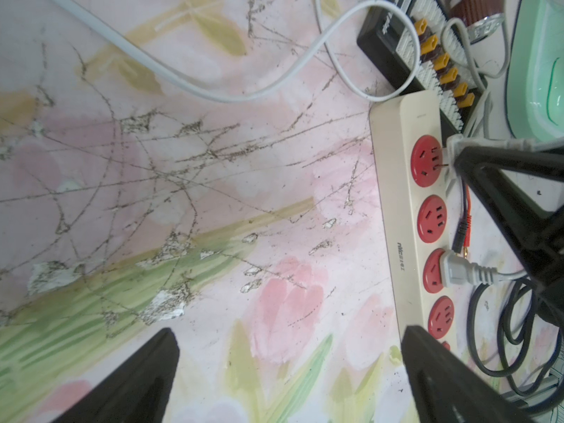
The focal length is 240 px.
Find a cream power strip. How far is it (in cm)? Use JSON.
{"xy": [404, 119], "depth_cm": 16.8}
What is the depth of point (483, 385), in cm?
6.5
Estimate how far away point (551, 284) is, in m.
0.125
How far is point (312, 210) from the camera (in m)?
0.173
